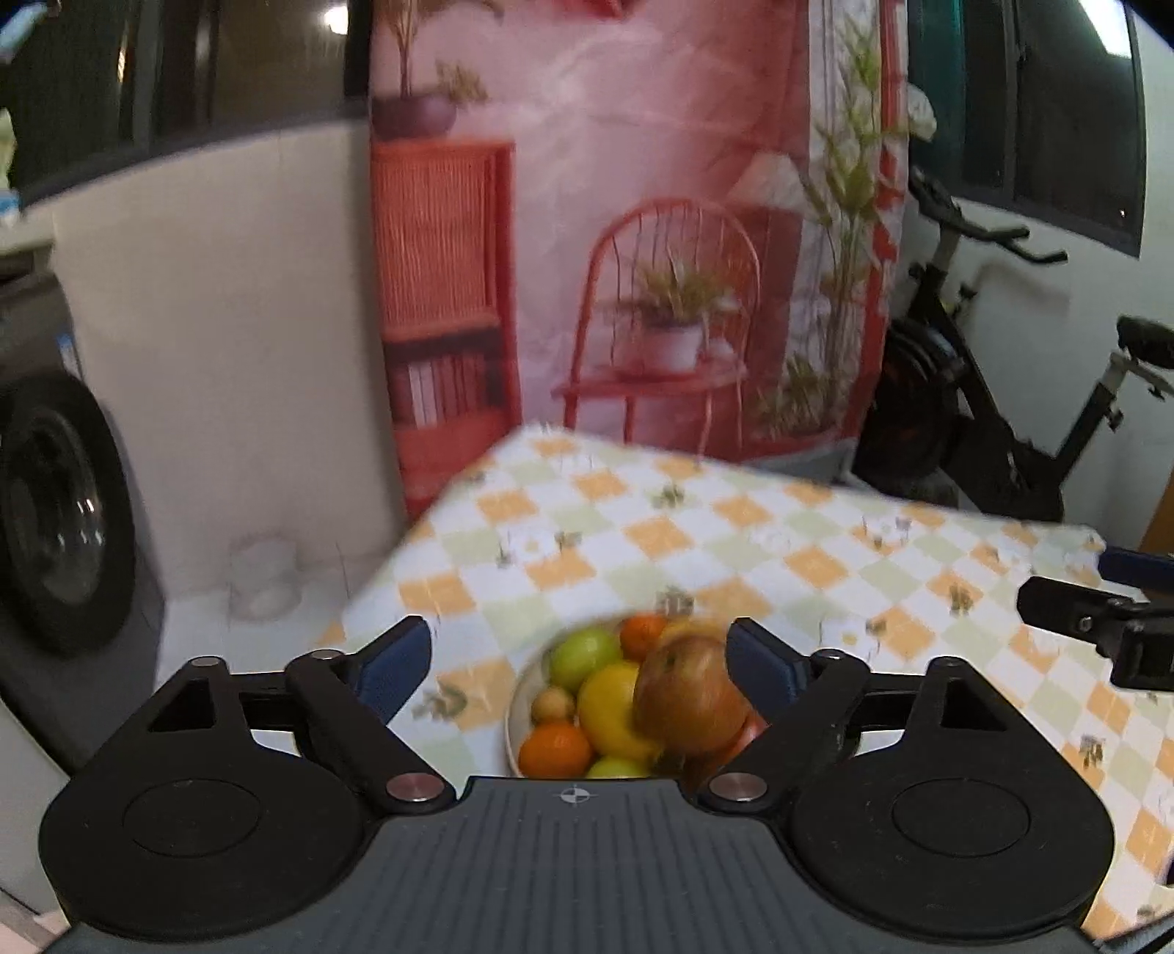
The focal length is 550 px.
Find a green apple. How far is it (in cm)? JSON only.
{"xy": [584, 654], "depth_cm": 34.3}
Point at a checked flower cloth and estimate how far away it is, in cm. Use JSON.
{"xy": [734, 544], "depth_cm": 52.5}
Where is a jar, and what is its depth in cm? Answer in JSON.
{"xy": [265, 580], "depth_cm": 107.2}
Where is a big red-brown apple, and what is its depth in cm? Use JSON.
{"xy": [690, 698], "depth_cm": 24.6}
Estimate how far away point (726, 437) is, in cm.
120.3
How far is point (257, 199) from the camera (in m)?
0.81
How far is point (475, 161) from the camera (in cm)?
70.2
